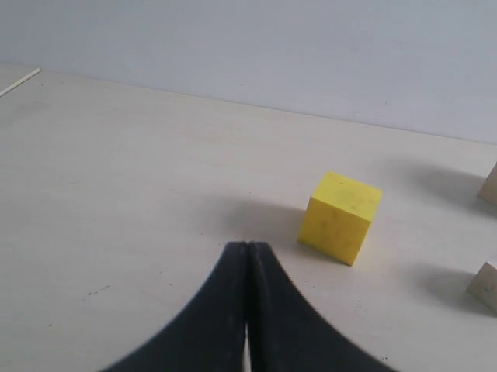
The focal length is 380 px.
1. Tell me how wide the yellow cube at (x=342, y=207) is. [cm]
about 5.8 centimeters
2. How much distance separates the camera from the wood cube at (x=487, y=193)? [cm]
about 52.9 centimeters
3. how far between the wood cube at (x=487, y=193) and the yellow cube at (x=342, y=207)
[cm]
about 29.2 centimeters
